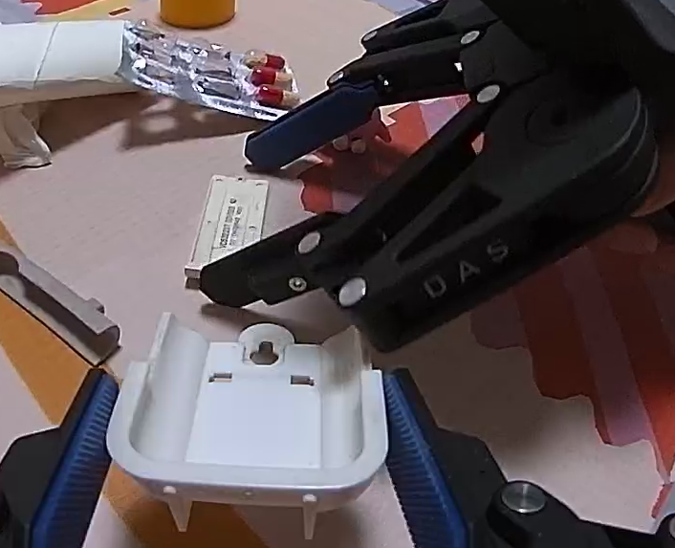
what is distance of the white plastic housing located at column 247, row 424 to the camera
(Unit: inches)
5.1
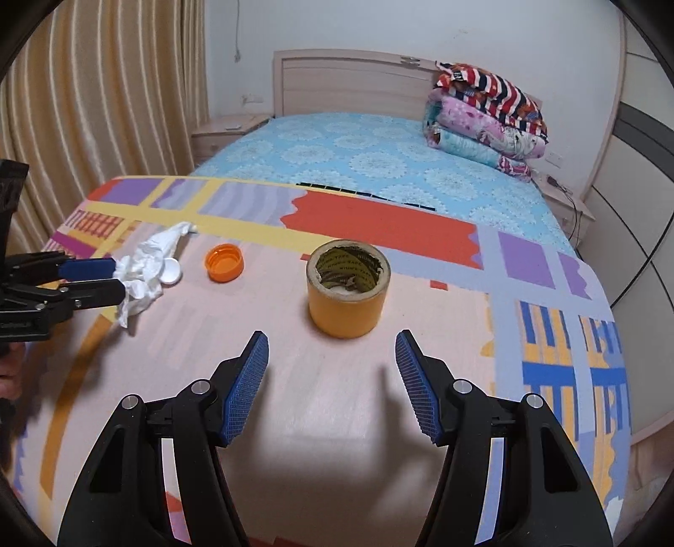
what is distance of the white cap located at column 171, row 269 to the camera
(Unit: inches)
6.9
